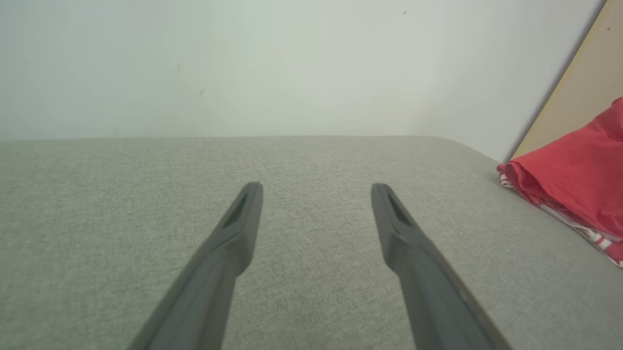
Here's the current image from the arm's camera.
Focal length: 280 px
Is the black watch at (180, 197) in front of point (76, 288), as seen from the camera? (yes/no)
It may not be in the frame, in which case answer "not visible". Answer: not visible
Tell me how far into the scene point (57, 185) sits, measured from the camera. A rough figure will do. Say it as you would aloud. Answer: eighteen centimetres
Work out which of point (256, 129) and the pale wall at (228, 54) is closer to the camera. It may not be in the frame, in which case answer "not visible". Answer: the pale wall at (228, 54)
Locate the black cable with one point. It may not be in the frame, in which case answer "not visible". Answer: not visible
